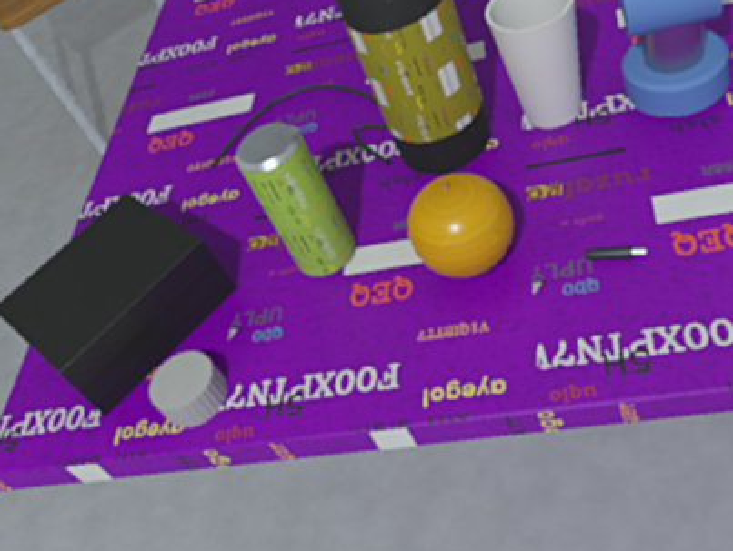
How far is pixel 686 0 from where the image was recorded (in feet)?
2.19

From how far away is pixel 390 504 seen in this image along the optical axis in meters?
1.51

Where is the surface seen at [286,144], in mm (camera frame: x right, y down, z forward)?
(-60, -98, 673)

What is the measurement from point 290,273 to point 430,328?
0.15m

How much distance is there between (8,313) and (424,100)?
39.1 centimetres

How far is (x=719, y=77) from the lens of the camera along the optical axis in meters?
0.72

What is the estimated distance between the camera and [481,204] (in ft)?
2.16

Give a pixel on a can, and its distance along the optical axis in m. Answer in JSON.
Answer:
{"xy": [295, 199], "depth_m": 0.693}

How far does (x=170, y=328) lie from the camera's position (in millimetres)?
753

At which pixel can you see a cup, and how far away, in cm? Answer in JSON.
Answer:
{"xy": [539, 48], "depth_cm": 71.3}

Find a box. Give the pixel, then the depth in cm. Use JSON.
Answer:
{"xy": [117, 300], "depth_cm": 72.6}

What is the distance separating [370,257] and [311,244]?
0.06 m

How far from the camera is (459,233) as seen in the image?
0.66m

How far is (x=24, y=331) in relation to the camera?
29.14 inches

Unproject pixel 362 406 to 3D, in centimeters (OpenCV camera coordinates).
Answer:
(-0.3, 9.6, 66.5)

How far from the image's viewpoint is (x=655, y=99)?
734mm
